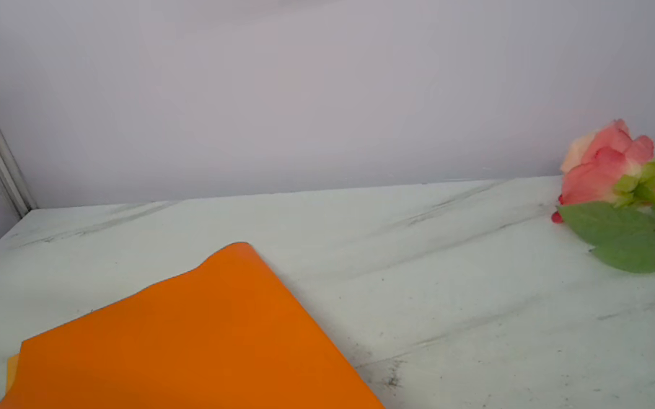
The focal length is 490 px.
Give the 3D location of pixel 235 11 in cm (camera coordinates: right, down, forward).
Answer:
(-10.4, -19.7, 54.7)

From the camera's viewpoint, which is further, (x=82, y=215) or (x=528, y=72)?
(x=82, y=215)

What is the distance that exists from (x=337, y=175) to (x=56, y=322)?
1.186 feet

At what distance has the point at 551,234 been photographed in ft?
1.567

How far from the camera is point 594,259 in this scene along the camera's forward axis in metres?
0.447

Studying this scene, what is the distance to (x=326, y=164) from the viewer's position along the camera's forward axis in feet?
1.994

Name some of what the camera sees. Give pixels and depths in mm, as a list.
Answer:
- orange wrapping paper [226,376]: 361 mm

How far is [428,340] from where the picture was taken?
1.284ft

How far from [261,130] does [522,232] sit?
28.8 centimetres

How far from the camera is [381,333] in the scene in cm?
40.3

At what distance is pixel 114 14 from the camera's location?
57.0cm

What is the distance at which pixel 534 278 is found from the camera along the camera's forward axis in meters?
0.437

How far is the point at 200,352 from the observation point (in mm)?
385

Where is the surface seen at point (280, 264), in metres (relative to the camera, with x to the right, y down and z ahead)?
(-0.049, 0.056, 0.495)

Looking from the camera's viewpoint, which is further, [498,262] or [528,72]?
[528,72]

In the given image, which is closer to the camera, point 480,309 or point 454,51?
point 480,309

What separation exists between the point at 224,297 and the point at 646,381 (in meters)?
0.291

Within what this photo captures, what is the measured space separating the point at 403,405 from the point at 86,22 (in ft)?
1.795
